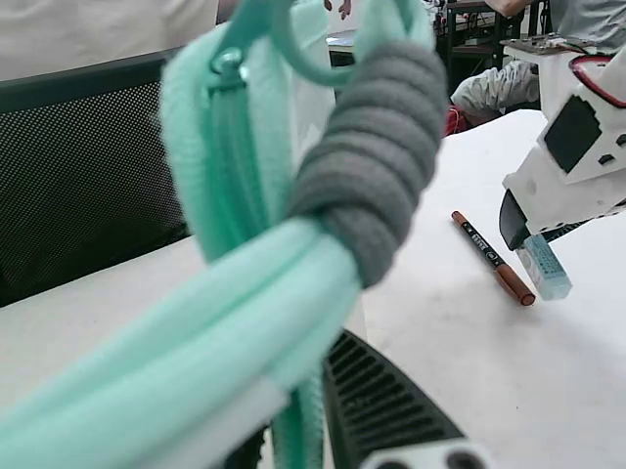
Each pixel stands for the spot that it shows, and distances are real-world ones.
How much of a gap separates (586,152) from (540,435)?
13.3 cm

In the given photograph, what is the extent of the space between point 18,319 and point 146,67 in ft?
0.946

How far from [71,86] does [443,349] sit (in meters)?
0.437

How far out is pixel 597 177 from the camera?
0.203 meters

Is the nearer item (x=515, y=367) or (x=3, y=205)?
(x=515, y=367)

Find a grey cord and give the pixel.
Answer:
(377,166)

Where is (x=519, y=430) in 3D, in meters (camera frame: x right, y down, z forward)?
(0.100, 0.097, 0.215)

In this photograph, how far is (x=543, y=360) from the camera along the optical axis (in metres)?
0.244

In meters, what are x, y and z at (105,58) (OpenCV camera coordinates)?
(-0.254, -0.211, 0.542)

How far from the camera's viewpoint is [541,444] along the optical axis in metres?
0.207

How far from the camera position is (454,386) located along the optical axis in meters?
0.243

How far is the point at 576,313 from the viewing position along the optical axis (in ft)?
0.874

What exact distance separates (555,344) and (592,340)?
20mm

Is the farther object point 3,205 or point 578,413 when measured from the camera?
point 3,205

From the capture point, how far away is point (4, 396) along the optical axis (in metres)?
0.317

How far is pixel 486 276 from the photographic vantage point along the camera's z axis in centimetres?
31.0

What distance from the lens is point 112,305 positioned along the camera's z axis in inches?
15.04

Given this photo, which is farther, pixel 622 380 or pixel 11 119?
pixel 11 119
